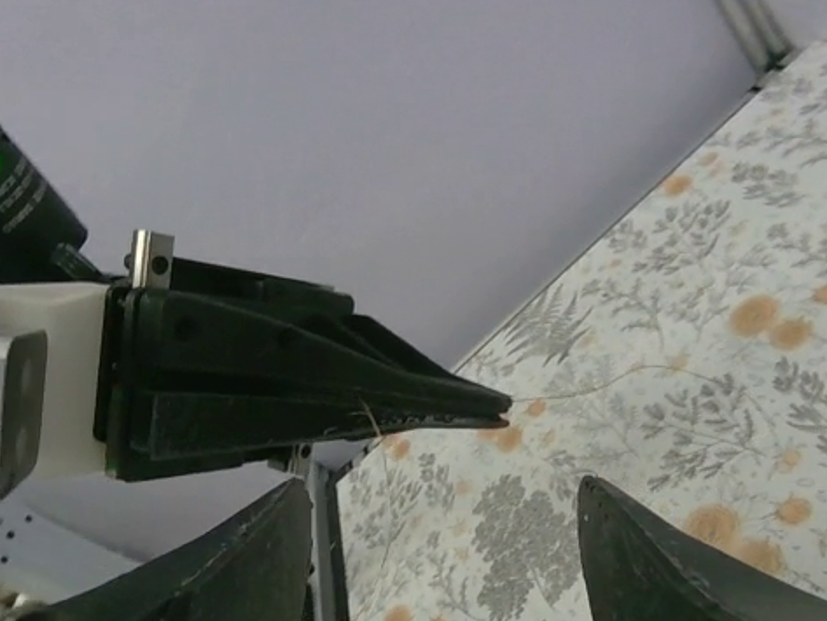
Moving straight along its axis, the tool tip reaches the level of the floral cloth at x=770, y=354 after 26.8 centimeters.
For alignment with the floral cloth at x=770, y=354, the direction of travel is right.
